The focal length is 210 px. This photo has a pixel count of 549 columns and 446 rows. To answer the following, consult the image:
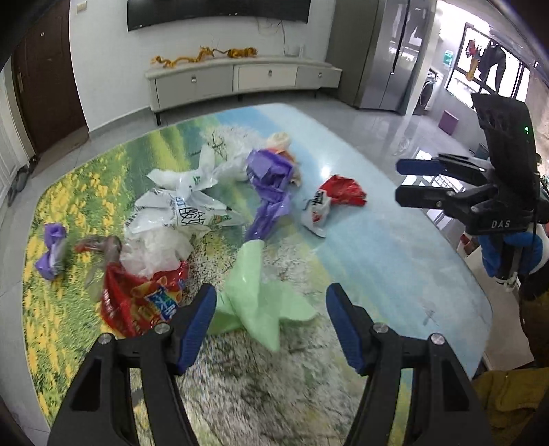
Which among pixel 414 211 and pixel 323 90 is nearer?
pixel 414 211

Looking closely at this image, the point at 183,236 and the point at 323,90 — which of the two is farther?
the point at 323,90

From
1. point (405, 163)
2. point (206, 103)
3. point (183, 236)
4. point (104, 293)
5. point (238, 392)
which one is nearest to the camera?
point (104, 293)

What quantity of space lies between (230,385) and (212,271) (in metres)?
0.100

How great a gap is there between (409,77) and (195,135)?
284.7 centimetres

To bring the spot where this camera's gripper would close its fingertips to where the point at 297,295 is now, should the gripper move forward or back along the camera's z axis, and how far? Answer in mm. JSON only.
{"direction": "forward", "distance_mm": 43}

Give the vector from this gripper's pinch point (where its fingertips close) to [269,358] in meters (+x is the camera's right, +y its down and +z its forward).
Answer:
(-0.002, 0.063, 0.011)

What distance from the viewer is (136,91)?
1.151 metres

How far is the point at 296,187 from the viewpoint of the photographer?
25.3 cm

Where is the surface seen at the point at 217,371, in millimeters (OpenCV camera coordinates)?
(-42, 107, 131)

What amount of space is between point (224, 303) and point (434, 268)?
0.794 ft

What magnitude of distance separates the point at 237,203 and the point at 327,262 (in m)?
0.115

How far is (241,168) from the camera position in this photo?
0.758ft

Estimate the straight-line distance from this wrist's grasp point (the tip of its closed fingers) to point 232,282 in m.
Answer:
0.029

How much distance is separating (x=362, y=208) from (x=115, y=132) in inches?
72.43

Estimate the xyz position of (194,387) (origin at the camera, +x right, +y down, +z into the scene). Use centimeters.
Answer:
(-5.9, 11.9, 12.0)

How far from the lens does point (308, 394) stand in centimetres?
12.5

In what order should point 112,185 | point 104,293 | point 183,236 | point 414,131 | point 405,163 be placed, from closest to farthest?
point 104,293 < point 183,236 < point 405,163 < point 112,185 < point 414,131

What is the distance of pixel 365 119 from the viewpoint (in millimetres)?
1664

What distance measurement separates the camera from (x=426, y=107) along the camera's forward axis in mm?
2341

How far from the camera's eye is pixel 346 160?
30.4 cm

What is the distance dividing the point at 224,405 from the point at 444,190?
0.772ft

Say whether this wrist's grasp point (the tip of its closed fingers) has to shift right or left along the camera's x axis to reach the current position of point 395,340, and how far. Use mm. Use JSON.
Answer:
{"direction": "right", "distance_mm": 49}

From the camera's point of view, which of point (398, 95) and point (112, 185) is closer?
point (112, 185)

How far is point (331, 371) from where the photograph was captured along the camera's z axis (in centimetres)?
13.7

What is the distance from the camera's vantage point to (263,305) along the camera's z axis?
0.434ft

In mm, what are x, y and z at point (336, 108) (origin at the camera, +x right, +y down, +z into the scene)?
(627, -1180, 1713)
